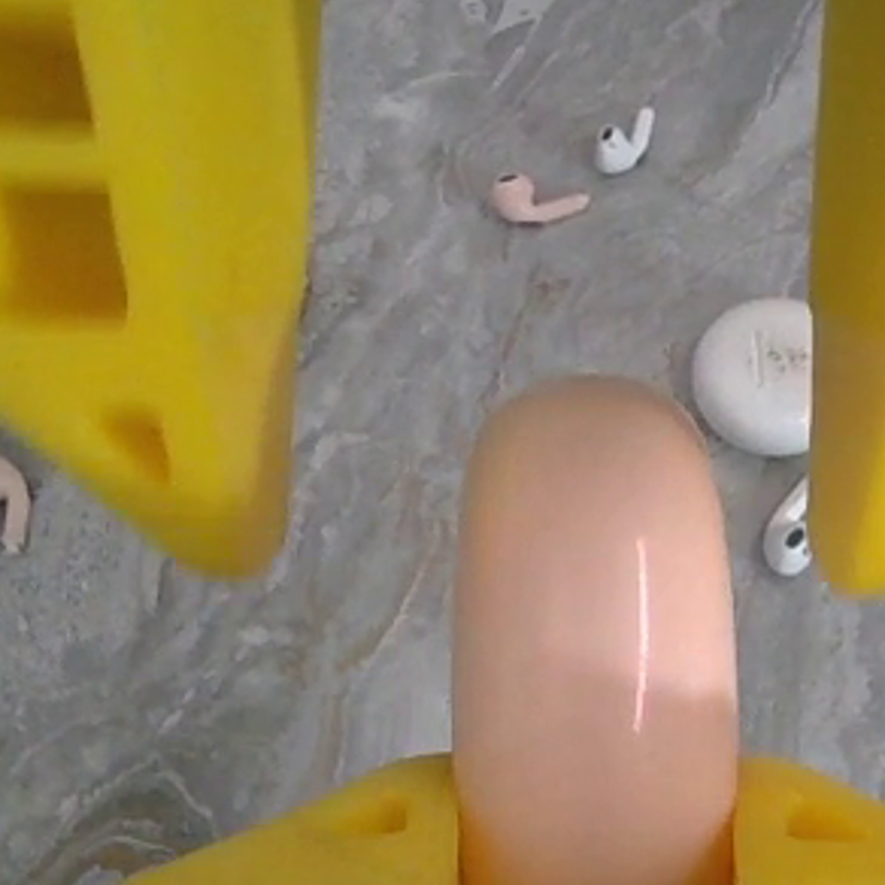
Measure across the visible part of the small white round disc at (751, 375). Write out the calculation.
Real size ≈ 4.6 cm
Edge pixels: (751, 301), (751, 453)
Size in pixels = 453 - 301 = 152 px
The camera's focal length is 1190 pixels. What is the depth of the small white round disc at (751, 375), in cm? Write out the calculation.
Depth = focal length * real size / size in pixels = 1190 * 4.6 / 152 = 36.0 cm
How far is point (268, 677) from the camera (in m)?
0.33
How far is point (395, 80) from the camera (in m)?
0.43
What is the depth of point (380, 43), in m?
0.44
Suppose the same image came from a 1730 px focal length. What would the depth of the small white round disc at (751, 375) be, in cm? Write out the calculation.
Depth = focal length * real size / size in pixels = 1730 * 4.6 / 152 = 52.4 cm
